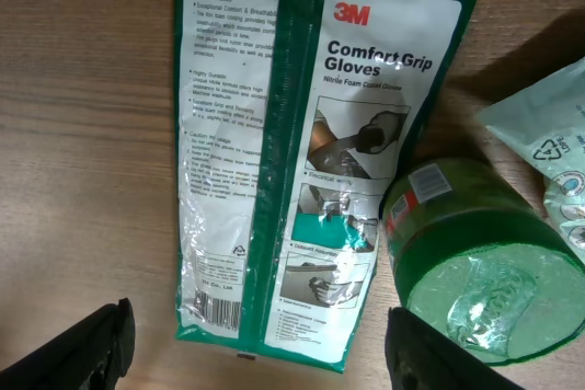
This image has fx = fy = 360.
1. Is this statement false or true: the packet near [309, 76] is not to the left of the barcode near [427, 181]?
False.
2. If the wrist camera rolled 180 degrees about its lens axis, on which side of the packet near [309, 76] would the barcode near [427, 181] appear, left or right?
Left.
